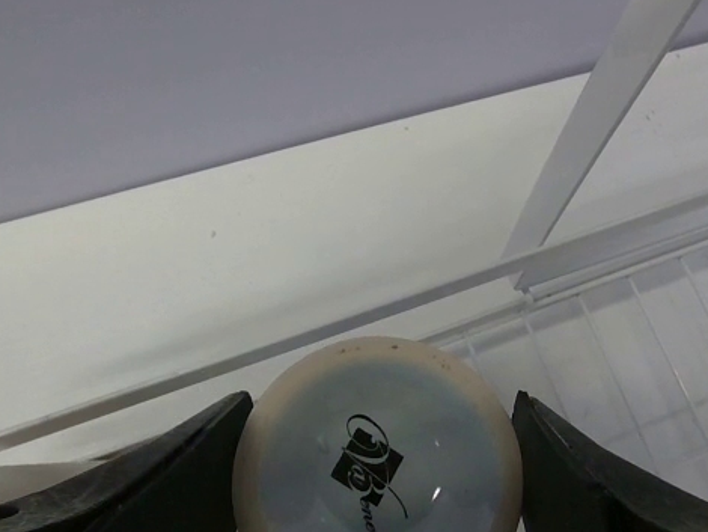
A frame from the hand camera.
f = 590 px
Operator: Estimate the distance between the fingertips and the light blue handled mug. Use cm.
Robot: about 1.8 centimeters
